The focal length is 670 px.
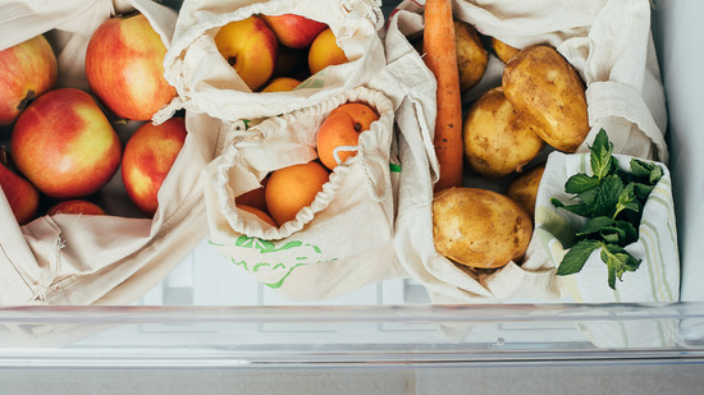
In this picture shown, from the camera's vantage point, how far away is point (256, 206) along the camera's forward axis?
0.75 metres

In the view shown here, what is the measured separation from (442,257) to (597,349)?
171 millimetres

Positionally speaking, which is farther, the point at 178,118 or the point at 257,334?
the point at 178,118

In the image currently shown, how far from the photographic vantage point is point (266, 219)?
72cm

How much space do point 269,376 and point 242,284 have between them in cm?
31

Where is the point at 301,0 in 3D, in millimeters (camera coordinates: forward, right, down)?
(697, -54, -209)

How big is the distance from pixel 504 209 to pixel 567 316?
0.14 m

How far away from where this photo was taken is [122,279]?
0.71m

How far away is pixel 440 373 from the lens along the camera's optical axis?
1.05 m

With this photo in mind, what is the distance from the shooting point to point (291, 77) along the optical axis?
828 mm

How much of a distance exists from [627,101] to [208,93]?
0.43m

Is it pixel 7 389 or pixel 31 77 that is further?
pixel 7 389

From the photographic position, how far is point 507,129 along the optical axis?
0.74 meters

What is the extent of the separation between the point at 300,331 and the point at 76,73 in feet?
1.45

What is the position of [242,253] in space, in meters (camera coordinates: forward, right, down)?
(0.68, -0.11, 0.06)

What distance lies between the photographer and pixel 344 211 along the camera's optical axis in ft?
2.28

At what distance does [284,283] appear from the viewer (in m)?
0.72

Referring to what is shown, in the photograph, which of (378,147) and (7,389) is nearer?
(378,147)

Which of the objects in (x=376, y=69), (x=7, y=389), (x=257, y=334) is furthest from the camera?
(x=7, y=389)

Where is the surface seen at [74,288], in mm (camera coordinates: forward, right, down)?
(707, -297, 97)

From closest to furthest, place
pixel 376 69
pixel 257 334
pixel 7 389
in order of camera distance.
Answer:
1. pixel 257 334
2. pixel 376 69
3. pixel 7 389

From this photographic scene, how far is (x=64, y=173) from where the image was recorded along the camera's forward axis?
0.72 metres
